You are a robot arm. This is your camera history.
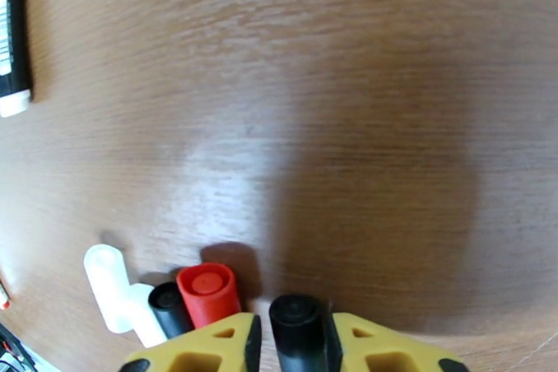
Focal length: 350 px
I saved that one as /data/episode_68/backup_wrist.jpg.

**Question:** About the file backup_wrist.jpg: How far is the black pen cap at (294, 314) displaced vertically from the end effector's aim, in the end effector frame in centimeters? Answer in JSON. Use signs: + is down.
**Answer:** {"down_cm": -0.5}

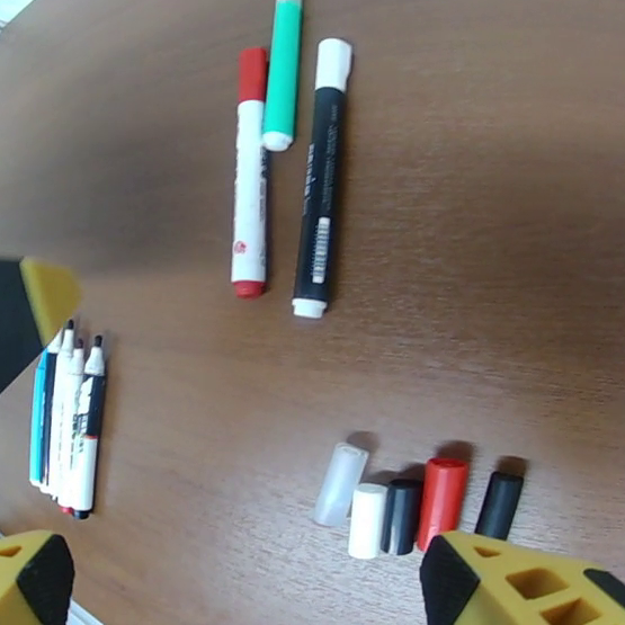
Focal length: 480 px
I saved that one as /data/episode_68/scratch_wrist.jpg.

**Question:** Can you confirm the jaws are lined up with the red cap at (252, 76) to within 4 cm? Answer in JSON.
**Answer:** {"result": false}

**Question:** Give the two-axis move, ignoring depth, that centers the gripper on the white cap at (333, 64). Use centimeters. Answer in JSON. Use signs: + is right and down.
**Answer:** {"right_cm": 3.6, "down_cm": -10.1}

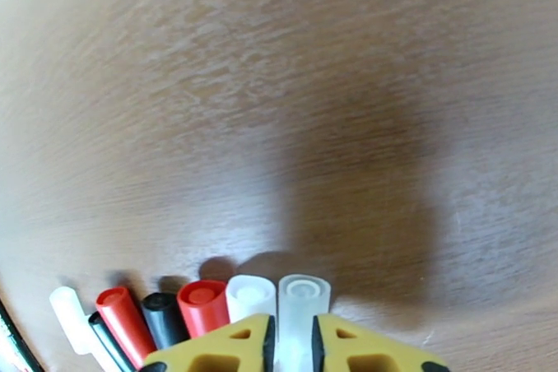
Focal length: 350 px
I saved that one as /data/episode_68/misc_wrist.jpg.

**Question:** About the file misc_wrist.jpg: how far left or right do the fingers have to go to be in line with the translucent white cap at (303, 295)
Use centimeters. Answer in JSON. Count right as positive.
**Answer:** {"right_cm": -0.2}

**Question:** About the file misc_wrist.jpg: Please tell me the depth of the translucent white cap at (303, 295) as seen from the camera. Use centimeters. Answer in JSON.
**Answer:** {"result_cm": 10.0}

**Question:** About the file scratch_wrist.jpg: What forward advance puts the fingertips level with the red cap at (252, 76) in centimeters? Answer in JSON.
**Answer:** {"result_cm": 21.7}

